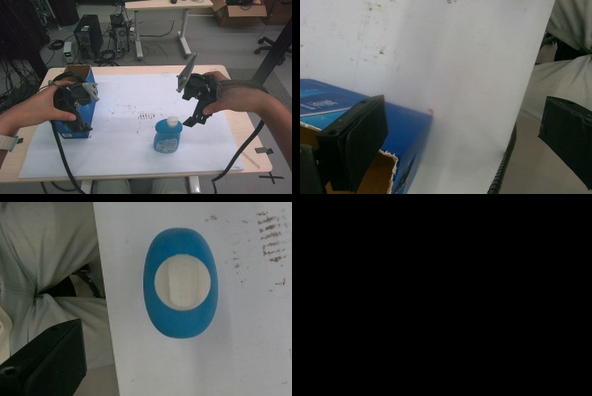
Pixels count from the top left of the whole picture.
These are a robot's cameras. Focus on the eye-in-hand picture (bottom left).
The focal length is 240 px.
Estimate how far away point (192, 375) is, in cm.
32.6
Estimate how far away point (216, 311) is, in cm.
32.8
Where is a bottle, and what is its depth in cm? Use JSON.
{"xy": [182, 289], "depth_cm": 13.2}
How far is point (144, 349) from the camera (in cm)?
32.8
